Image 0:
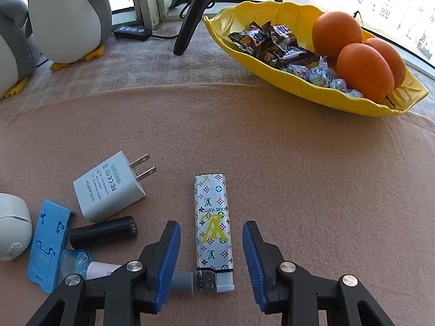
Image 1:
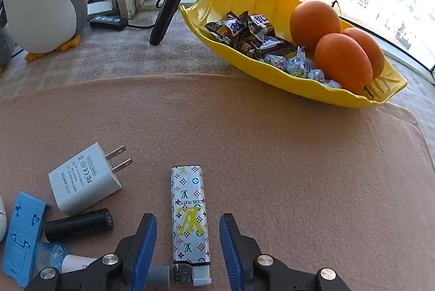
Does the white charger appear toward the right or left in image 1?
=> left
